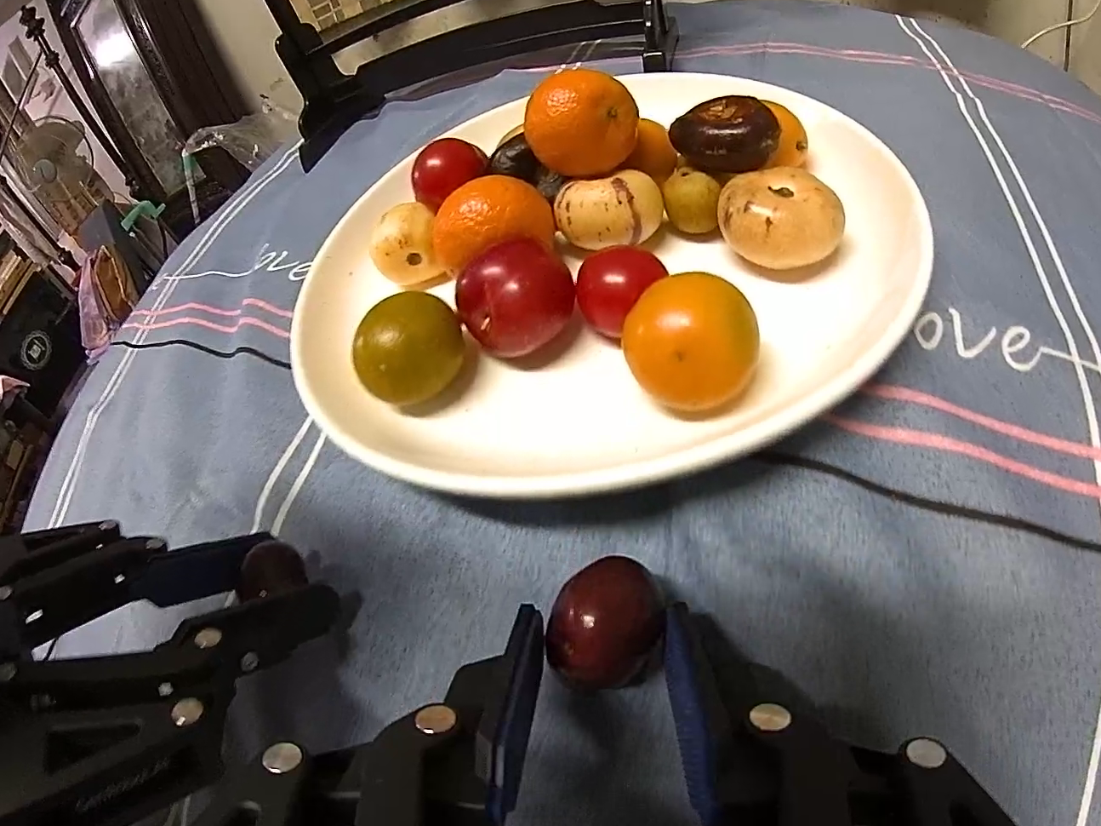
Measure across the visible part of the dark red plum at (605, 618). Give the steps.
Real span ≈ 3.1 cm
Edge pixels: (605, 557), (605, 689)
Span in pixels = 689 - 557 = 132 px
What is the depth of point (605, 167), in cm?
16.8
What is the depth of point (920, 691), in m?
0.107
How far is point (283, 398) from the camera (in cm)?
21.0
